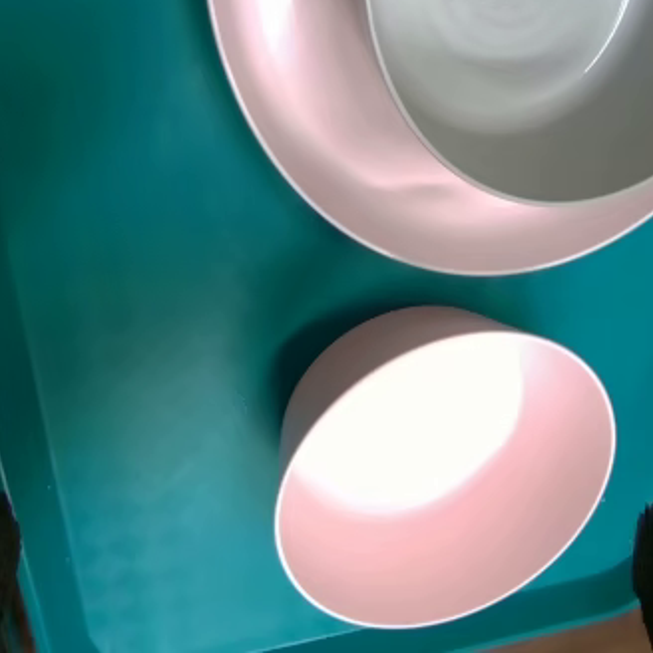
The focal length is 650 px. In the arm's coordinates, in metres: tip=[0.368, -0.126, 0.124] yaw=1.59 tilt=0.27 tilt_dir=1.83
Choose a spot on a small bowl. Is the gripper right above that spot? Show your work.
Small bowl: pixel (448, 427)
Where the gripper would land: (225, 253)
Gap right in the image ≈ 0.085 m
Gap up in the image ≈ -0.079 m
Image right, in the arm's axes = (cos(yaw), sin(yaw)) = (cos(1.59), sin(1.59)) = (-0.019, 1.000)
Image up, in the arm's axes = (-sin(yaw), cos(yaw)) = (-1.000, -0.019)
Move = gap right × image right + gap up × image up = 0.085 × (-0.019, 1.000) + (-0.079) × (-1.000, -0.019) = (0.077, 0.087) m
Goal = tip + move = (0.368, -0.126) + (0.077, 0.087) = (0.445, -0.039) m
Length of the move = √(0.077² + 0.087²) = 0.116 m
Lined up (within 0.02 m)? 0.116 ≥ 0.02, so no
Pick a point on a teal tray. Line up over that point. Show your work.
Teal tray: pixel (156, 285)
Where the gripper would land: (225, 253)
Gap right in the image ≈ -0.022 m
Gap up in the image ≈ -0.009 m
Image right, in the arm's axes = (cos(yaw), sin(yaw)) = (cos(1.59), sin(1.59)) = (-0.019, 1.000)
Image up, in the arm's axes = (-sin(yaw), cos(yaw)) = (-1.000, -0.019)
Move = gap right × image right + gap up × image up = -0.022 × (-0.019, 1.000) + (-0.009) × (-1.000, -0.019) = (0.009, -0.022) m
Goal = tip + move = (0.368, -0.126) + (0.009, -0.022) = (0.377, -0.148) m
Length of the move = √(0.009² + (-0.022)²) = 0.024 m
Lined up already (within 0.02 m)? 0.024 ≥ 0.02, so no
